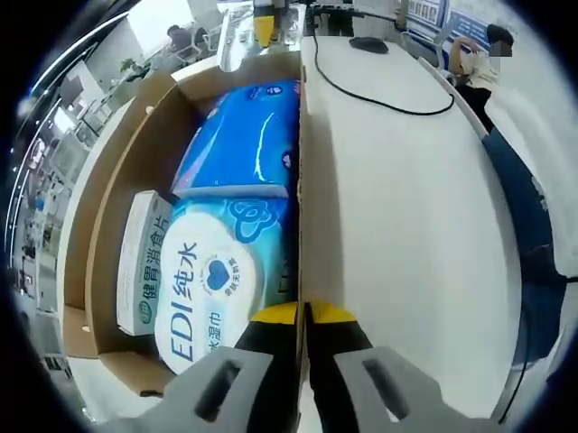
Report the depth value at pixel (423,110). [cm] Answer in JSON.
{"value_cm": 21.0}
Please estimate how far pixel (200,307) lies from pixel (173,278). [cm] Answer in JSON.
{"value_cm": 2.6}
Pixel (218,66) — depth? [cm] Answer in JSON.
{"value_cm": 13.9}
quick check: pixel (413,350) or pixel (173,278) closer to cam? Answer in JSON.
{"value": "pixel (173,278)"}
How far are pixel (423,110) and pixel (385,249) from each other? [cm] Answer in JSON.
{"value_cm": 23.1}
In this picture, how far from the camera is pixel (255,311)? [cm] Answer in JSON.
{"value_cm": 8.8}
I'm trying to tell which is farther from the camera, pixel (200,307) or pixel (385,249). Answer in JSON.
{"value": "pixel (385,249)"}
